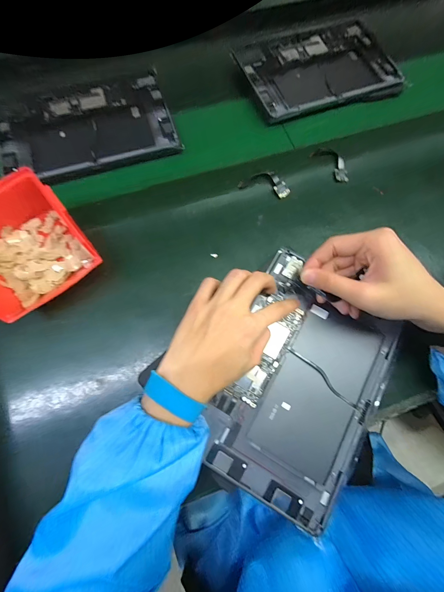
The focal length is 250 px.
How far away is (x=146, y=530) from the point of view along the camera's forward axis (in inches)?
7.77

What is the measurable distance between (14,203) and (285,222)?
1.140ft

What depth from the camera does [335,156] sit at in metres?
0.375

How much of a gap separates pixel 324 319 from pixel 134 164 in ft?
1.126

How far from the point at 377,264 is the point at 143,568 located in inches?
13.31

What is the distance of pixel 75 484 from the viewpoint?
0.610 ft

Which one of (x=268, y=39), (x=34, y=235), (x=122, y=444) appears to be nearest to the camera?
(x=122, y=444)

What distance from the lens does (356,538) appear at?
241 mm

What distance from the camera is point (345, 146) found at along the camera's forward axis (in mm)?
389

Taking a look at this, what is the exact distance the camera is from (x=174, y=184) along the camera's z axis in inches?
14.14

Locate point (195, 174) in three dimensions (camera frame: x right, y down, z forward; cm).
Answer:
(-3.8, -17.5, 35.6)

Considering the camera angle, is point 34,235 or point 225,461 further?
point 34,235

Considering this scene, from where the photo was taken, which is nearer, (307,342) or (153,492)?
(153,492)

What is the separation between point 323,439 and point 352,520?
0.274 feet

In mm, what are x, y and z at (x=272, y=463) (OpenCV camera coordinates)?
(53, 174, 256)

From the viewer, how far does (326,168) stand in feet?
1.230

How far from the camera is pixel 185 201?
1.162 feet

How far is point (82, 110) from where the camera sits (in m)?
0.383

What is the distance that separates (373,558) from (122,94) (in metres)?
0.655

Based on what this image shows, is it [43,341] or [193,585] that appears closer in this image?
[43,341]

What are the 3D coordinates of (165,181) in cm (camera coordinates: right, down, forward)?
(-8.3, -16.8, 36.2)

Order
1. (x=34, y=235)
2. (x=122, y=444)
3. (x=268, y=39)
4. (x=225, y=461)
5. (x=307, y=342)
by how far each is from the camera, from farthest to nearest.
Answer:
1. (x=268, y=39)
2. (x=34, y=235)
3. (x=307, y=342)
4. (x=225, y=461)
5. (x=122, y=444)

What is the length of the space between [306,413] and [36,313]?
0.341 m
